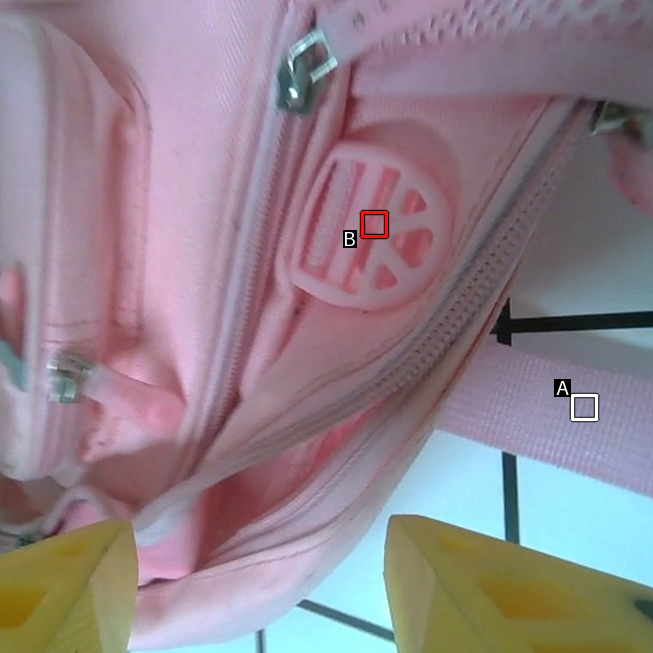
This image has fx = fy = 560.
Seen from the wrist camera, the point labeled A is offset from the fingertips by 8 cm to the right.
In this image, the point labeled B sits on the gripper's right.
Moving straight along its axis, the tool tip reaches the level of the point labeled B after 5 cm.
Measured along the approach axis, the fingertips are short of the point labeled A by 5 cm.
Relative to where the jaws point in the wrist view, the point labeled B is 4 cm up.
